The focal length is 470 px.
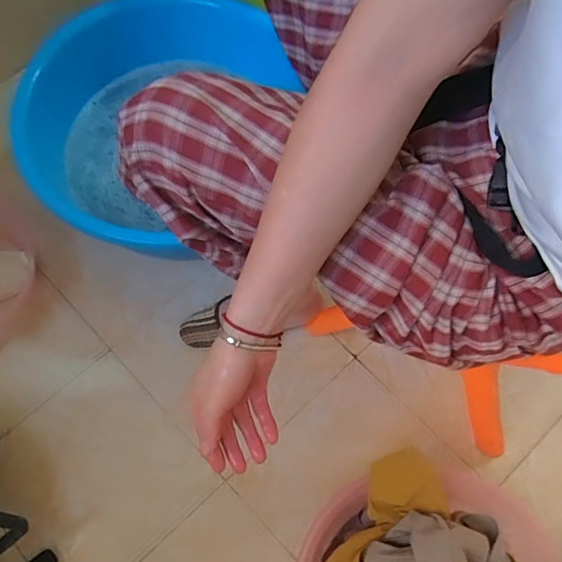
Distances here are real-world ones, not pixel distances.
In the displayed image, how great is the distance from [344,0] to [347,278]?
338 mm

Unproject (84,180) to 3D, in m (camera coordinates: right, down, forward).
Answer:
(-0.354, -0.176, 0.864)

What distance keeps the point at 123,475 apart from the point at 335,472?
0.342m

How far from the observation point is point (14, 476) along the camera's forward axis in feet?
2.259

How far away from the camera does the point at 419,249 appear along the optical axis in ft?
1.397

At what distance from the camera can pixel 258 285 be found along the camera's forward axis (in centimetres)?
37.9

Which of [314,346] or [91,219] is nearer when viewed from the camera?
[91,219]

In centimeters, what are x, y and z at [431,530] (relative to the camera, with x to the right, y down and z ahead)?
(17.8, 29.7, 53.9)

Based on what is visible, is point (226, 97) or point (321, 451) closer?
point (226, 97)

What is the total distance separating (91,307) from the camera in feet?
2.700

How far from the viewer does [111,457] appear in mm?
724

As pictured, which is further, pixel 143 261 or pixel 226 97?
pixel 143 261

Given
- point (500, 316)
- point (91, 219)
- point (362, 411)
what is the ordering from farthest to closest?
point (362, 411) > point (91, 219) > point (500, 316)

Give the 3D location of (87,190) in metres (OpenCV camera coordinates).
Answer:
(-0.346, -0.158, 0.855)

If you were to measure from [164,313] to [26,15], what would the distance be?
67.7 cm

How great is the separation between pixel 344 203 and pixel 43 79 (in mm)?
700

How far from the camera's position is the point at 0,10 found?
965 millimetres

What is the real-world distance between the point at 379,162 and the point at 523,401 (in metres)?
0.630

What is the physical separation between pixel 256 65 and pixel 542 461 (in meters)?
0.881

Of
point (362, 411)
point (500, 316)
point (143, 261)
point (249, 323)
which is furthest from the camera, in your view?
point (143, 261)

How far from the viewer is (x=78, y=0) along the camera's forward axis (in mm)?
1075

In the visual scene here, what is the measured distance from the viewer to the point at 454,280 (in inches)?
16.99

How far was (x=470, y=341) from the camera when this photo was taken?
1.567 ft
